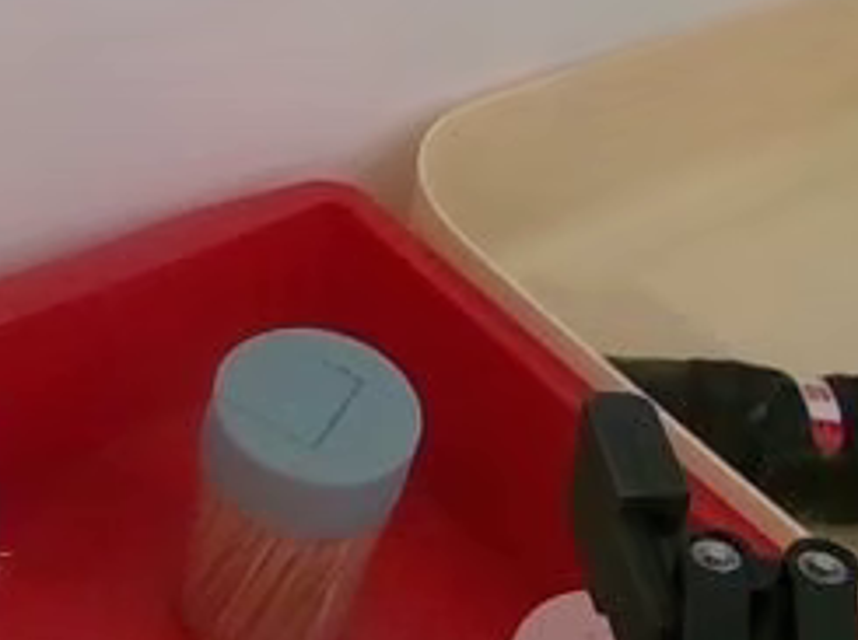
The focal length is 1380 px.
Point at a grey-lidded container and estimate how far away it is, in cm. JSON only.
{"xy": [313, 428], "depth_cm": 32.2}
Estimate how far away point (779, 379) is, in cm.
43.1
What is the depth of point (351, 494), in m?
0.314
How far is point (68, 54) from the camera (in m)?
0.340
